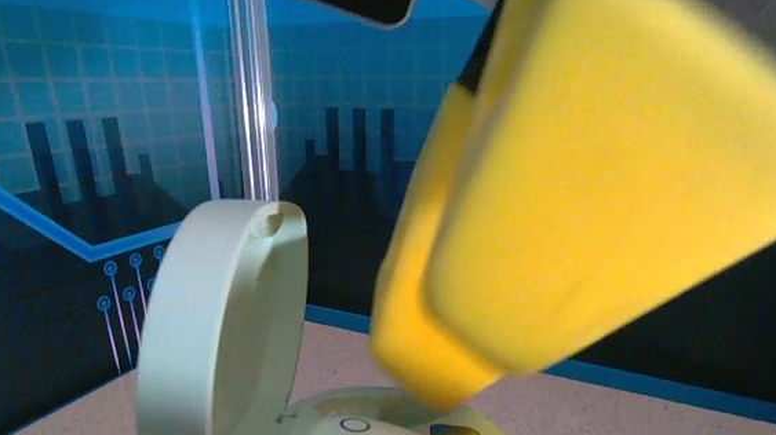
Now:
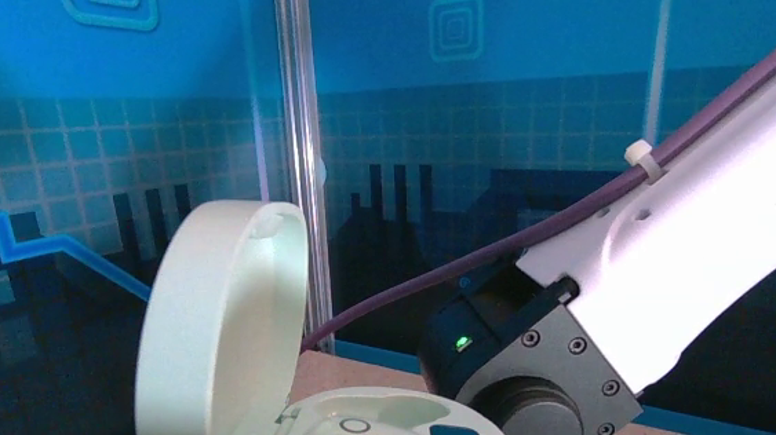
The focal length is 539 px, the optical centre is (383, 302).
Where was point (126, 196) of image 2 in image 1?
[41, 125]
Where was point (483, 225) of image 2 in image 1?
hidden
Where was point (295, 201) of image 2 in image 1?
[244, 149]
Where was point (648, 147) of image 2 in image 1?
moved
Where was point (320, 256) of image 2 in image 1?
hidden
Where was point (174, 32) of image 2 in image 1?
out of view
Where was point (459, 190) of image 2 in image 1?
[423, 137]
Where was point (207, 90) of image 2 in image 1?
[140, 9]
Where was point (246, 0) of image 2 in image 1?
out of view
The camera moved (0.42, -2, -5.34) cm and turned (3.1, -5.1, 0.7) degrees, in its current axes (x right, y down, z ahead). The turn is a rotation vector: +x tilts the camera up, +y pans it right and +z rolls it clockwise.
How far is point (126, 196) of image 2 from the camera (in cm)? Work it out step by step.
Same point in image 1: (41, 125)
Lens distortion: small
Corrected for the turn = (41, 125) rotated by (-3.1, 5.1, -0.7) degrees = (108, 168)
Shift in y = 168 - 196 = -28 px
Pixels from centre = 168 - 302 = -134 px
Depth = (focal length · move down - pixels from centre · move ahead) / shift = (539 · (-2) - (-134) · (-5.34)) / (-28) = (-1078 - 715.56) / (-28) = -1793.56 / (-28) = 64.1 cm
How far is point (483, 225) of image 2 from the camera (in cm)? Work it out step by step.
Same point in image 1: hidden, so can't triangulate
Estimated depth ≈ 75.0 cm
